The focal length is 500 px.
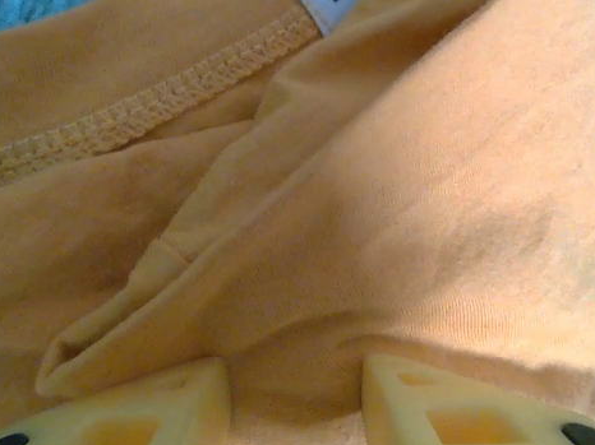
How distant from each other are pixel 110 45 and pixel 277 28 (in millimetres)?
32

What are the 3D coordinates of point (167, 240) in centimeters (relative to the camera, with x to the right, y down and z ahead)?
(-2.3, 0.3, 8.7)

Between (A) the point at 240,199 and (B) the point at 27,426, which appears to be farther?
(A) the point at 240,199

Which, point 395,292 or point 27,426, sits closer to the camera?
point 27,426

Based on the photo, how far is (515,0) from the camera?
0.098 metres

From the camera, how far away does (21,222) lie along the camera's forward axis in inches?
3.26

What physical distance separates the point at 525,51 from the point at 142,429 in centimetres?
9.9

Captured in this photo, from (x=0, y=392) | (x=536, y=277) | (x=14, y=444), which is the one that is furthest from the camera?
(x=536, y=277)

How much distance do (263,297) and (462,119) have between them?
0.172 ft

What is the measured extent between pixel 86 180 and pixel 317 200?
41 millimetres

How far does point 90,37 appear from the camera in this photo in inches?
3.35

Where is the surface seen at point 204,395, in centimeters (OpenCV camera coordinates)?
(-1.4, 2.6, 7.7)

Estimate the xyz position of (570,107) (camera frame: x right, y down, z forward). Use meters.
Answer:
(0.060, -0.025, 0.109)

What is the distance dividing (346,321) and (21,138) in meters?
0.068

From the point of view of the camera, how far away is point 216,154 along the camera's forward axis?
0.093 m

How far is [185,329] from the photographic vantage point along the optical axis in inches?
3.39

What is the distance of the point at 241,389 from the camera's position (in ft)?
0.308

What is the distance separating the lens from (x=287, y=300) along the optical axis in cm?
9.3

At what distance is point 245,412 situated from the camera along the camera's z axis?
0.095 metres

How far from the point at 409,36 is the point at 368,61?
10 mm

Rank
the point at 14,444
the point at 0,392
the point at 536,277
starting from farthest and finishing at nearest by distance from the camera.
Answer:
1. the point at 536,277
2. the point at 0,392
3. the point at 14,444

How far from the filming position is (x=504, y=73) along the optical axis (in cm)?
10.0

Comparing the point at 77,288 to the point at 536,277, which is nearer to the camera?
the point at 77,288
